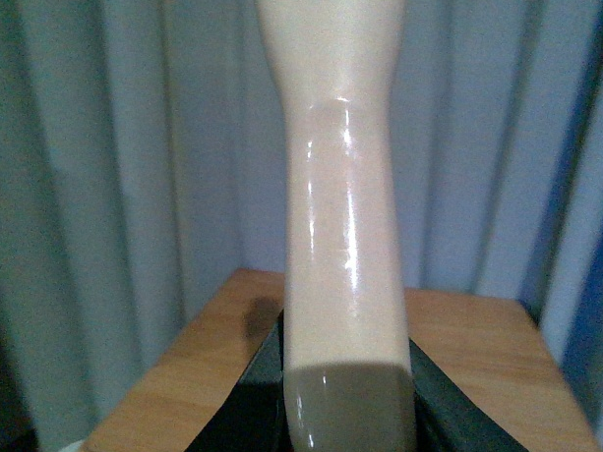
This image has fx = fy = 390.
Find the distance between pixel (597, 9) and the camera.
1: 18 inches
2: 33 inches
1
Give the depth of the pale pink brush handle at (343, 216) relative to the camera.
1: 3 inches
2: 6 inches
3: 4 inches
4: 9 inches
1
what depth is pixel (537, 220) at
1: 15 inches
2: 10 inches
3: 22 inches
3
